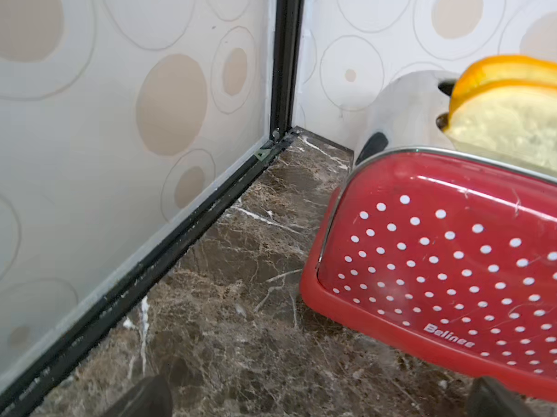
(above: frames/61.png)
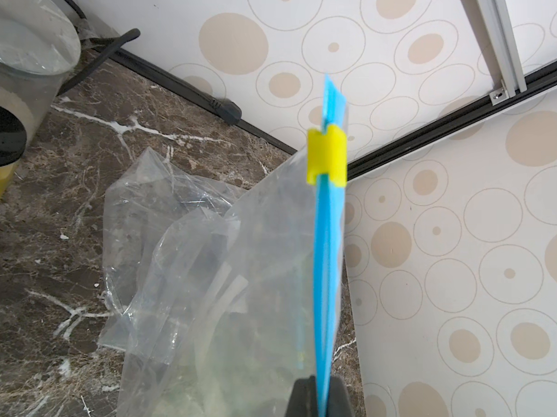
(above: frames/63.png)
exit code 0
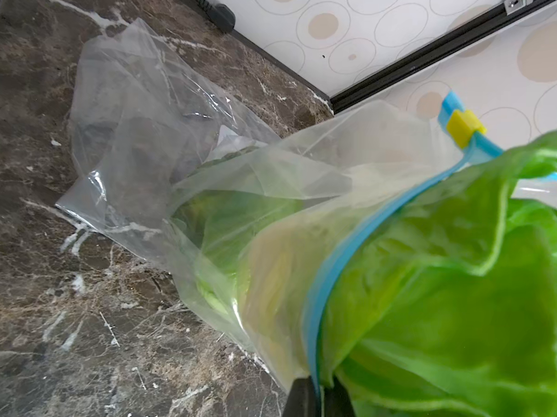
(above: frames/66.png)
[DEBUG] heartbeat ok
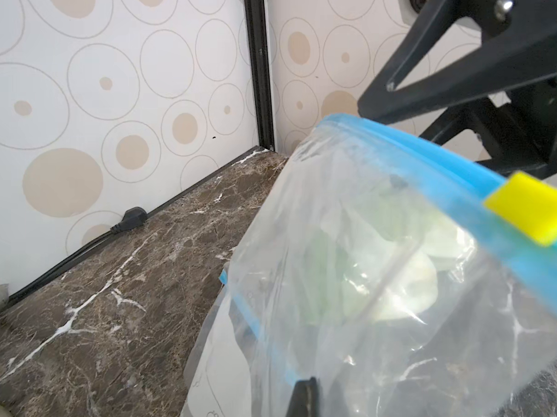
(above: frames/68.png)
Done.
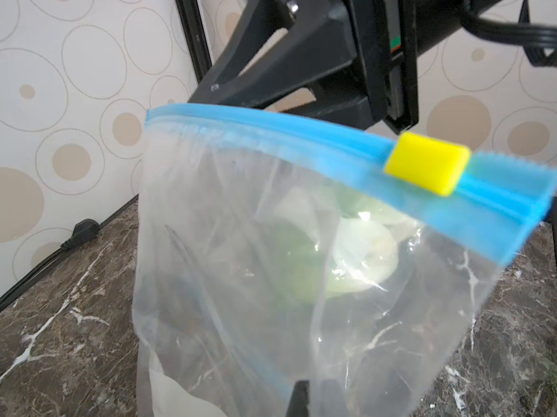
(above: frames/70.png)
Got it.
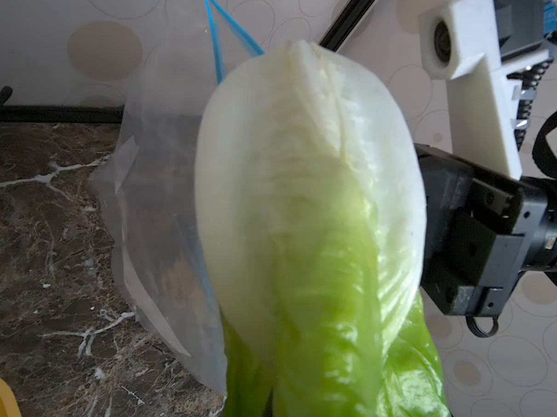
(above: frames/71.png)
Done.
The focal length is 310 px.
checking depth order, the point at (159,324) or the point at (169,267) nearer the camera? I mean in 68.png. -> The point at (159,324)
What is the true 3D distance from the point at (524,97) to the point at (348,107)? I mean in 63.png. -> 13.6 in
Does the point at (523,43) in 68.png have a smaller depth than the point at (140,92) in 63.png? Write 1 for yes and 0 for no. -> 1
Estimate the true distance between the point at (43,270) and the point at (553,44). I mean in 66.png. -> 31.9 in
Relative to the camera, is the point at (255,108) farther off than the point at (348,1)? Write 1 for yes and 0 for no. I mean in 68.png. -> 1
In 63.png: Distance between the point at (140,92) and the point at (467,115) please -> 24.5 in
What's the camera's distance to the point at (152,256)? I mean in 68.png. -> 20.9 in
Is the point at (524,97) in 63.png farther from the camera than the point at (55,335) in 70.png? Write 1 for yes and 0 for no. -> 1
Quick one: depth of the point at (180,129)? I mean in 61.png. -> 15.2 in
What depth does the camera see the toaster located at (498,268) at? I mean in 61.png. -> 7.4 in
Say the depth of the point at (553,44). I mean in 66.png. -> 20.4 in
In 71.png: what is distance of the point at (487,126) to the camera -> 5.7 in
